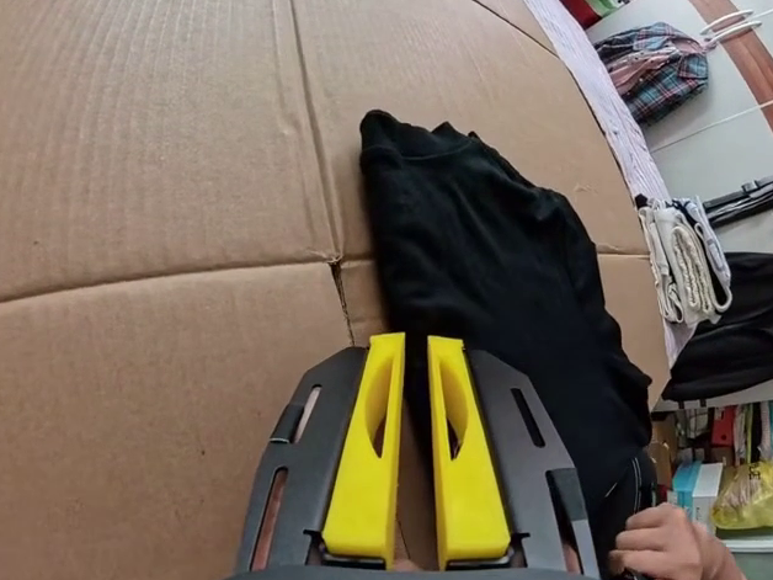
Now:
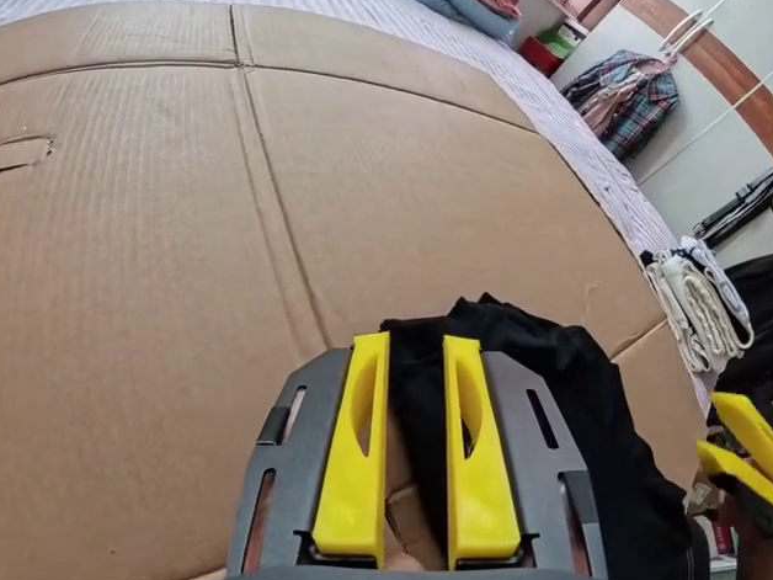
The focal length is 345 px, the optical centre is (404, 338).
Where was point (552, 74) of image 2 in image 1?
[587, 27]
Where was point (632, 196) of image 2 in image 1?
[639, 151]
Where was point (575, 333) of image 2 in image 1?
[557, 196]
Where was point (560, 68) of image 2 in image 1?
[596, 24]
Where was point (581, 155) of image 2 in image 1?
[598, 96]
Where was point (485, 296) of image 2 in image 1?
[473, 134]
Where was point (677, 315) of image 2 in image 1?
[660, 260]
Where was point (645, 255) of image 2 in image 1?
[640, 198]
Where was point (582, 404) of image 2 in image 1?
[556, 260]
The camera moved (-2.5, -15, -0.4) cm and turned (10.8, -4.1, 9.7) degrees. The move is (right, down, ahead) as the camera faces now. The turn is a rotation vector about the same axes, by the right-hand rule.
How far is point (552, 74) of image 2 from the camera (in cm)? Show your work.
In image 1: (587, 27)
Lens distortion: too large to triangulate
Estimated depth ≈ 244.1 cm
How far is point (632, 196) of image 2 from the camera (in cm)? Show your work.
In image 1: (639, 151)
Lens distortion: too large to triangulate
Estimated depth ≈ 140.8 cm
